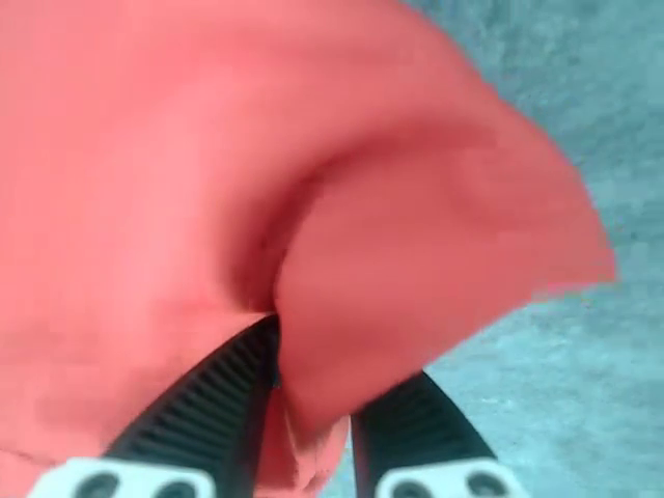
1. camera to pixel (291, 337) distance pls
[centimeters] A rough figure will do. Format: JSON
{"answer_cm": 12}
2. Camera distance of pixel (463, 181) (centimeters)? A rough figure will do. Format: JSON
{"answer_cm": 11}
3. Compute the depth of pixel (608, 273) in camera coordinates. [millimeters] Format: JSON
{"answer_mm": 124}
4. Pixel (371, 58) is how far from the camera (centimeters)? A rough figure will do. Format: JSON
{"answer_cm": 10}
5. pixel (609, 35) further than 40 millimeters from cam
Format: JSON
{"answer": true}
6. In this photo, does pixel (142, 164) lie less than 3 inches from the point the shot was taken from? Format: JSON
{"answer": false}
